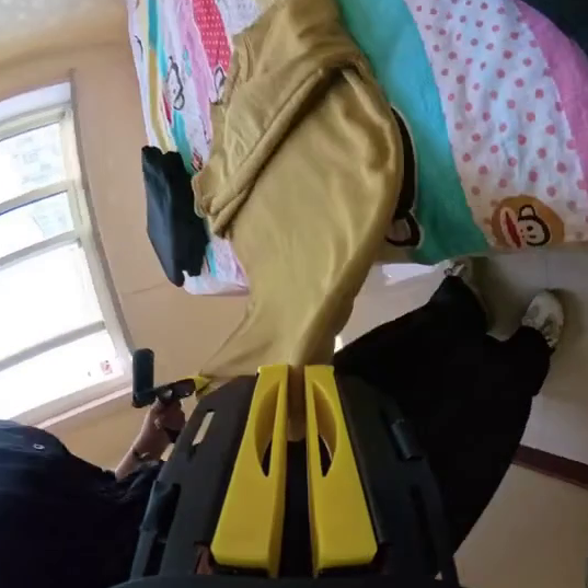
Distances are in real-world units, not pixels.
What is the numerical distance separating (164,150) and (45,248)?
2.874 feet

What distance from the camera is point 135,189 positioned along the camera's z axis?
49.65 inches

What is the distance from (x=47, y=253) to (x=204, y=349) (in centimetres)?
91.5

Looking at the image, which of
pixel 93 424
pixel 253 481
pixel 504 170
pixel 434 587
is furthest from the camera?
pixel 93 424

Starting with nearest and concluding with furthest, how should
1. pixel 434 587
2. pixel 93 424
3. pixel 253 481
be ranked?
pixel 434 587
pixel 253 481
pixel 93 424

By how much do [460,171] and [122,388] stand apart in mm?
1543

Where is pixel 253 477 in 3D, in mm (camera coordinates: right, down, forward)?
(-10, 44, 65)

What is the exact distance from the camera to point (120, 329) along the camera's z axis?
3.985ft

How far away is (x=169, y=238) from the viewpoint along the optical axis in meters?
0.697

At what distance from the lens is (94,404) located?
1156mm

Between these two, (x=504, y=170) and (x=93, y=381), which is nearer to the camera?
(x=504, y=170)

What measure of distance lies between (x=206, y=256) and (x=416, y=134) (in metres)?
0.598

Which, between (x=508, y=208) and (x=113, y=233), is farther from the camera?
(x=113, y=233)

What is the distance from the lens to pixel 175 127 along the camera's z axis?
720mm

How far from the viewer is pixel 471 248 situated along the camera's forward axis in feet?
0.840

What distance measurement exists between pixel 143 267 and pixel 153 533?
4.569 ft

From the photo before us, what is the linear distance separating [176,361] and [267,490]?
1.420 m

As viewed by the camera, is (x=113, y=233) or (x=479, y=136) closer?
(x=479, y=136)

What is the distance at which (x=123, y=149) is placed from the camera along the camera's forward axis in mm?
1226

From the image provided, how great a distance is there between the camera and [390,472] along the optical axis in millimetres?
66

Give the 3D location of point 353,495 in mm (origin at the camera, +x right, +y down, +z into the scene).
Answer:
(15, 47, 60)

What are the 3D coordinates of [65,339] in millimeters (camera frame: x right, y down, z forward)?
(-1090, 154, 1213)

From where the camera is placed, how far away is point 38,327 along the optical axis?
1.154 m
